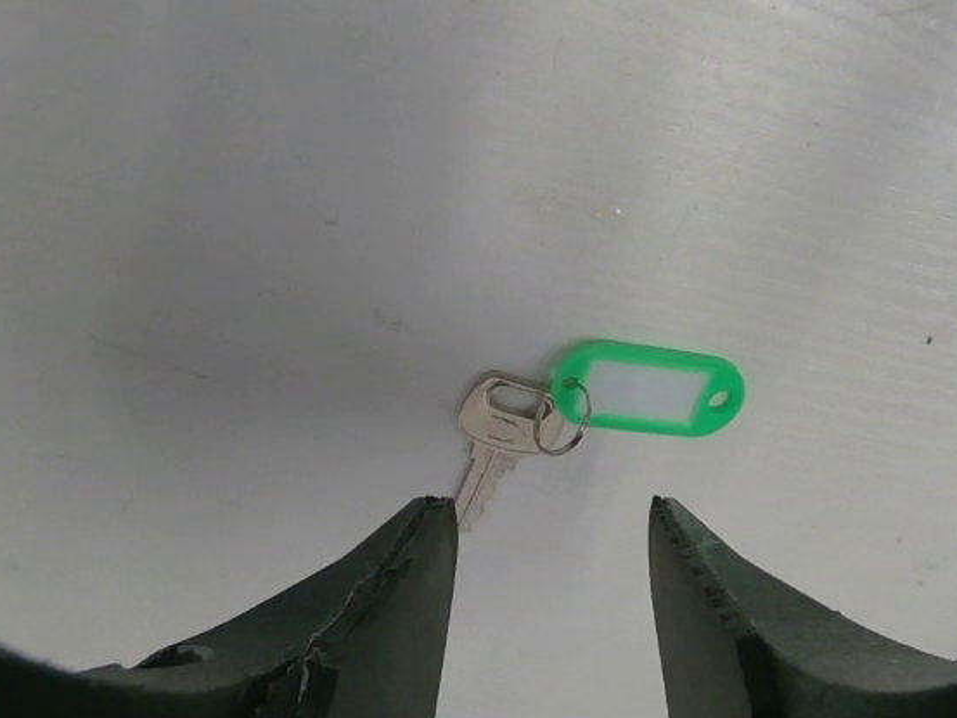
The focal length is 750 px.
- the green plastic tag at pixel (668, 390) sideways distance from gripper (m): 0.03 to the right
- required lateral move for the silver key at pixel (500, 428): left
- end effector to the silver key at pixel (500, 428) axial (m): 0.04
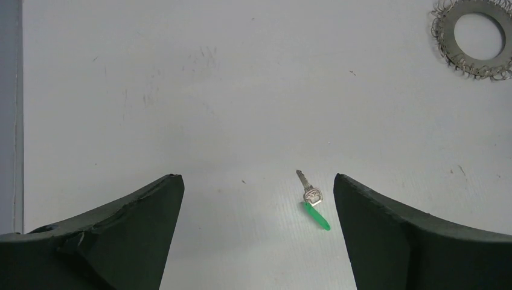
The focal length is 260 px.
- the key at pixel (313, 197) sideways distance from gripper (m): 0.08 to the right
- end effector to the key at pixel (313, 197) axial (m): 0.10
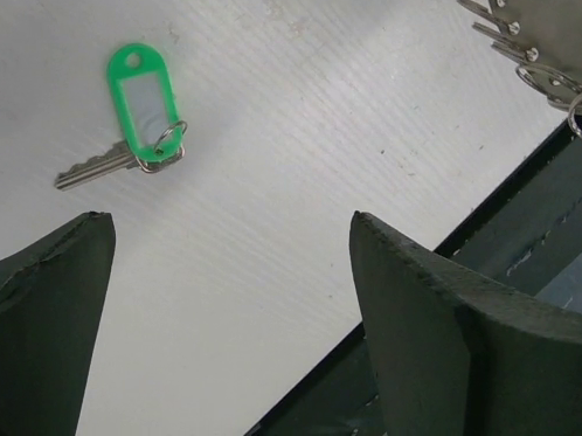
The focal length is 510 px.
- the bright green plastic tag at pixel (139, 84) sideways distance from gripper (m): 0.04 to the left
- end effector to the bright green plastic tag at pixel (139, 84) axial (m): 0.07
